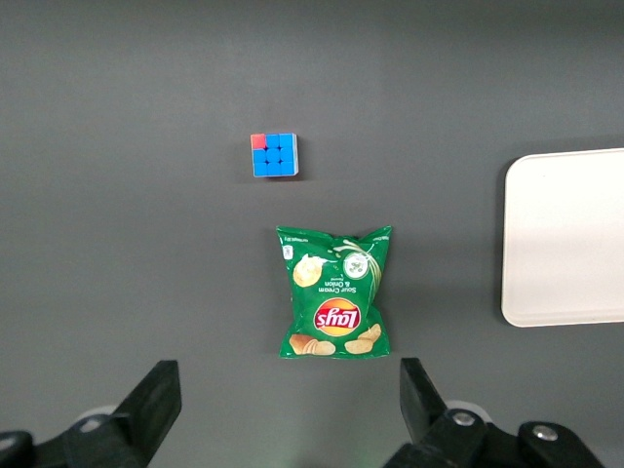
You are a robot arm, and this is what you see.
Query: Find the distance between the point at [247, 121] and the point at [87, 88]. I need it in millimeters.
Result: about 227 millimeters
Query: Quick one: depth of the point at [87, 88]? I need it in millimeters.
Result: about 525 millimeters
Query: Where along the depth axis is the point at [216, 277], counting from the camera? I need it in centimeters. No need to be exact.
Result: about 59 centimeters
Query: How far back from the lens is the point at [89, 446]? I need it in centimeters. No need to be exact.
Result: about 9 centimeters
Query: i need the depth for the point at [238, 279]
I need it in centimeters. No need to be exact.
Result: about 59 centimeters
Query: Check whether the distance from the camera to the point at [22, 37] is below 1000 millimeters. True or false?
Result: true
